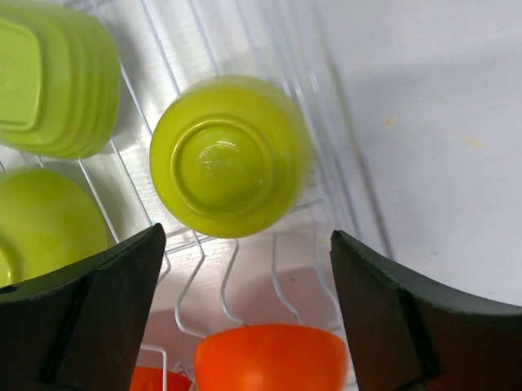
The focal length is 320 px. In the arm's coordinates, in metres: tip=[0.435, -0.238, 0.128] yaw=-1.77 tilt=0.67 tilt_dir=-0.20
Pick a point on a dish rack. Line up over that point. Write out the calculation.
Dish rack: pixel (178, 42)
Where the gripper would land: (250, 214)
Error right in the picture ≈ -0.056 m
Error up in the picture ≈ 0.112 m
Picture right, in the arm's axes = (cos(yaw), sin(yaw)) = (cos(-1.77), sin(-1.77)) = (-0.198, -0.980)
Picture up, in the arm's axes = (-sin(yaw), cos(yaw)) = (0.980, -0.198)
Move = error right · picture right + error up · picture up = -0.056 · (-0.198, -0.980) + 0.112 · (0.980, -0.198) = (0.121, 0.033) m
New position = tip + move = (0.435, -0.238) + (0.121, 0.033) = (0.556, -0.205) m
Distance to move = √(0.121² + 0.033²) = 0.125 m
Lined up before moving (within 0.02 m)? 0.125 ≥ 0.02, so no
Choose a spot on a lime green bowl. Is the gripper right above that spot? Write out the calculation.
Lime green bowl: pixel (231, 147)
Where the gripper would land: (250, 214)
Error right in the picture ≈ -0.010 m
Error up in the picture ≈ 0.040 m
Picture right, in the arm's axes = (cos(yaw), sin(yaw)) = (cos(-1.77), sin(-1.77)) = (-0.198, -0.980)
Picture up, in the arm's axes = (-sin(yaw), cos(yaw)) = (0.980, -0.198)
Move = error right · picture right + error up · picture up = -0.010 · (-0.198, -0.980) + 0.040 · (0.980, -0.198) = (0.041, 0.002) m
New position = tip + move = (0.435, -0.238) + (0.041, 0.002) = (0.476, -0.236) m
Distance to move = √(0.041² + 0.002²) = 0.041 m
Lined up (within 0.02 m)? 0.041 ≥ 0.02, so no
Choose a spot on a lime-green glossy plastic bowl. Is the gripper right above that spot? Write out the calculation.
Lime-green glossy plastic bowl: pixel (59, 61)
Where the gripper would land: (250, 214)
Error right in the picture ≈ -0.110 m
Error up in the picture ≈ 0.086 m
Picture right, in the arm's axes = (cos(yaw), sin(yaw)) = (cos(-1.77), sin(-1.77)) = (-0.198, -0.980)
Picture up, in the arm's axes = (-sin(yaw), cos(yaw)) = (0.980, -0.198)
Move = error right · picture right + error up · picture up = -0.110 · (-0.198, -0.980) + 0.086 · (0.980, -0.198) = (0.106, 0.091) m
New position = tip + move = (0.435, -0.238) + (0.106, 0.091) = (0.541, -0.147) m
Distance to move = √(0.106² + 0.091²) = 0.140 m
Lined up (within 0.02 m)? 0.140 ≥ 0.02, so no
